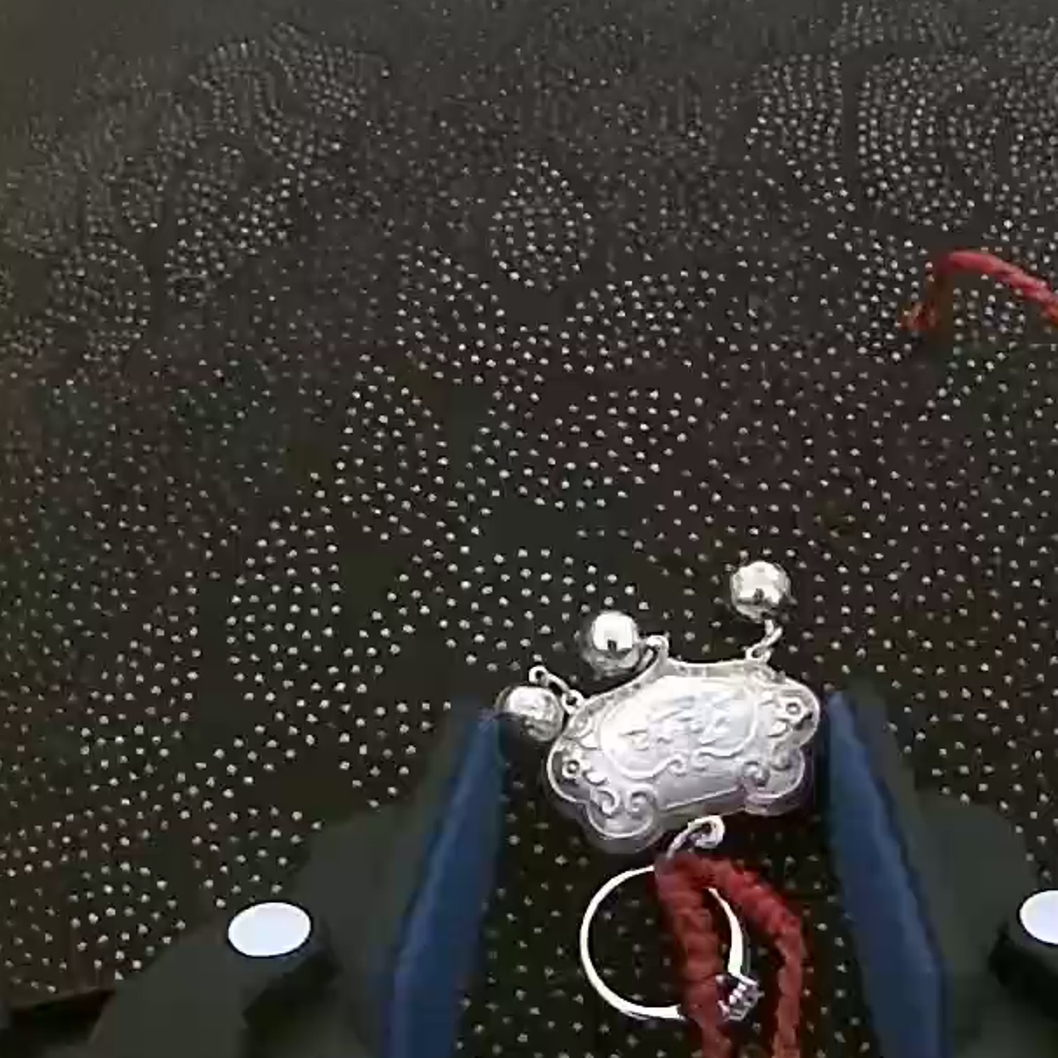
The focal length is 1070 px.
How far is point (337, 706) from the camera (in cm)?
13.2
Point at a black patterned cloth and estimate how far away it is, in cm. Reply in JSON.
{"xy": [470, 287], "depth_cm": 16.8}
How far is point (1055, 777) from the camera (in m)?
0.12
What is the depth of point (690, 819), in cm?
11.9
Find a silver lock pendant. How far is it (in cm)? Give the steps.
Pixel: (674, 755)
Endpoints: (543, 763), (791, 678)
Size in pixels = √((791 - 543)² + (763 - 678)²) = 262 px
Actual size ≈ 3.1 cm
Depth = focal length · actual size / size in pixels = 1070 · 3.1 / 262 = 12.7 cm
